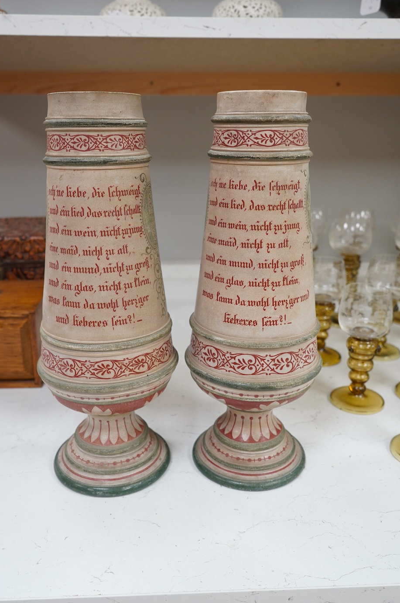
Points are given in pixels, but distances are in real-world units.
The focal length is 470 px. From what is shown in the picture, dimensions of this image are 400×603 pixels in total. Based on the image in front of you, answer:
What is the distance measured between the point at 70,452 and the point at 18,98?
37.1 inches

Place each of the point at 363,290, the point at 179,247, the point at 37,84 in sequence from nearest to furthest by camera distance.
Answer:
the point at 363,290 < the point at 37,84 < the point at 179,247

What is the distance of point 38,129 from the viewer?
47.6 inches

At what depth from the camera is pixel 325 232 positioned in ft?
4.45

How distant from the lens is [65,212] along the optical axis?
50cm

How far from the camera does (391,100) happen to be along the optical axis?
1239 millimetres

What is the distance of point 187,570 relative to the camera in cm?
49

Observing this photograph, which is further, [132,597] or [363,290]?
[363,290]

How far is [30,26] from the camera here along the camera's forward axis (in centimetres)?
74

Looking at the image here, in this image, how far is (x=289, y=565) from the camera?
1.63 feet

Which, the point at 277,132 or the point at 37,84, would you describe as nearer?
the point at 277,132

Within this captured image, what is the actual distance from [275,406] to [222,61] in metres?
0.76

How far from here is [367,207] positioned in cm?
118

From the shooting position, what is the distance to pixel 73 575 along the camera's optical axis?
0.48 m

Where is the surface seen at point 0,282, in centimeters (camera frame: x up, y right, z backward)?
(4, -40, -95)

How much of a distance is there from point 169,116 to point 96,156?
823 millimetres

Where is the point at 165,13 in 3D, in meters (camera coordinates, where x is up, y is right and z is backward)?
(0.62, -0.07, -1.00)

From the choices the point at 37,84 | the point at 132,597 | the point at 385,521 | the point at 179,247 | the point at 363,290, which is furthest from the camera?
the point at 179,247

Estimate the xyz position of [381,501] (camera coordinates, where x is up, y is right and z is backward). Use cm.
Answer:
(-25, 22, -59)

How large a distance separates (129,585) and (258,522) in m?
0.16

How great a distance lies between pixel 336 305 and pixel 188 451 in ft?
2.06

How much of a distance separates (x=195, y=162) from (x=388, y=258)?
559mm

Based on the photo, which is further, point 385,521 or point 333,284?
point 333,284
